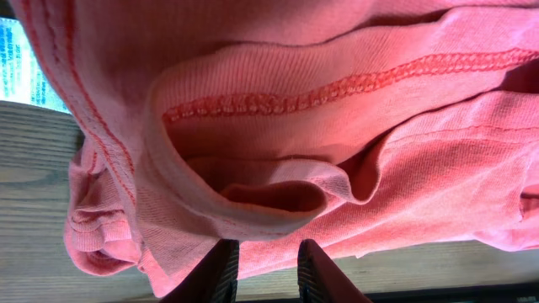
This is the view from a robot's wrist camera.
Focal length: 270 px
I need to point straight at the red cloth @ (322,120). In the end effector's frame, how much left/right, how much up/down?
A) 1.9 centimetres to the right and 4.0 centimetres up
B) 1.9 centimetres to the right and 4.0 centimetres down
A
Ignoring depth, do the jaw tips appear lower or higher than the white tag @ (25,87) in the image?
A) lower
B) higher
A
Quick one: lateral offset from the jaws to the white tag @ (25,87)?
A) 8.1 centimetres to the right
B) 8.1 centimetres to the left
B
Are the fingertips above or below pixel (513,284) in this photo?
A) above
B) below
A
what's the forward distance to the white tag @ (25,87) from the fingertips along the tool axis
2.0 centimetres
